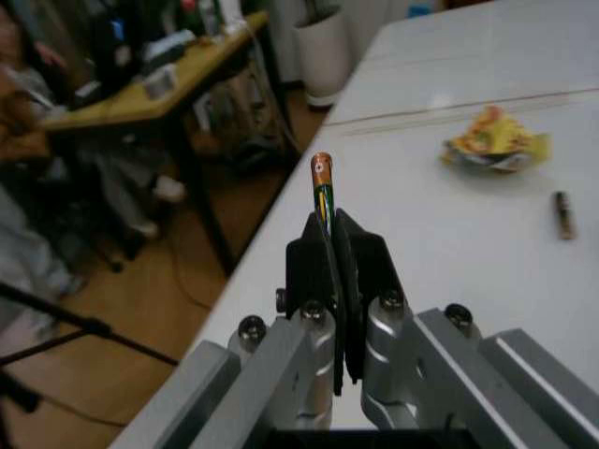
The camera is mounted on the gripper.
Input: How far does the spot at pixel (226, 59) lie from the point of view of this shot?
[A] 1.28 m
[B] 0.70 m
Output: A
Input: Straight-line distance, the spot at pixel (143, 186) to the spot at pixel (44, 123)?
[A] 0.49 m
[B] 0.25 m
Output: A
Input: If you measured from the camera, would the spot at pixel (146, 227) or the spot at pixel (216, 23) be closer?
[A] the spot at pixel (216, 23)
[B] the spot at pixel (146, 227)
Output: A
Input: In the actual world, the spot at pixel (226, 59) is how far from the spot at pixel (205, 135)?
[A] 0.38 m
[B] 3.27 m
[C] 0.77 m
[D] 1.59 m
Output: D
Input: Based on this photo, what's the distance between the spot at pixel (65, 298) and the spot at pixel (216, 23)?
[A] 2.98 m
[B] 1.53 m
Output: B
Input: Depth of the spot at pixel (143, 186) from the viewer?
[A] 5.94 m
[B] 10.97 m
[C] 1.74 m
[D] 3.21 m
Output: C
